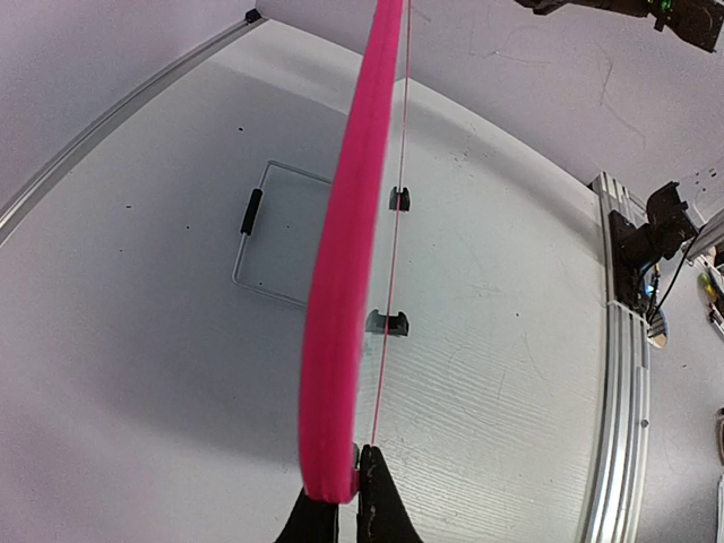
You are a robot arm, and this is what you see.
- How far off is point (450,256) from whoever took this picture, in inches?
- About 17.3 in.
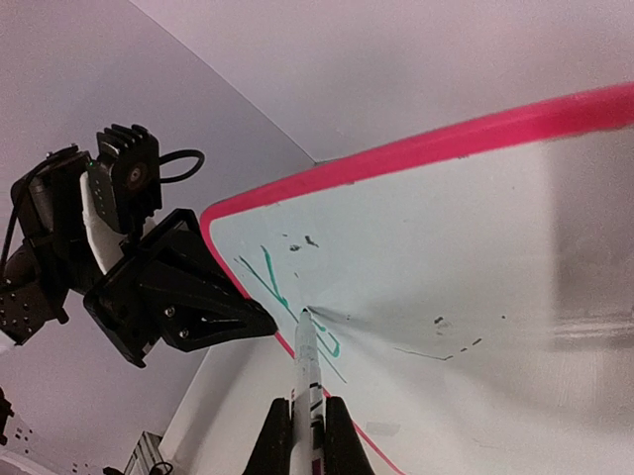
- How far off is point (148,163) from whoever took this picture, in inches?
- About 6.2 in.
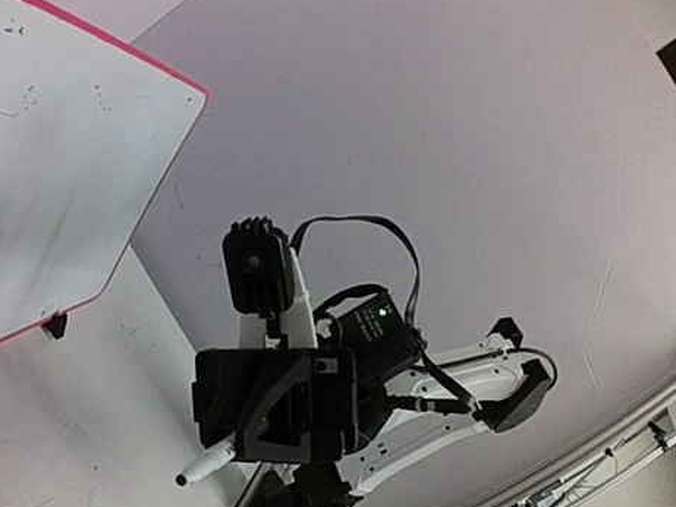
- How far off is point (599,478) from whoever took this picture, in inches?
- About 107.2 in.
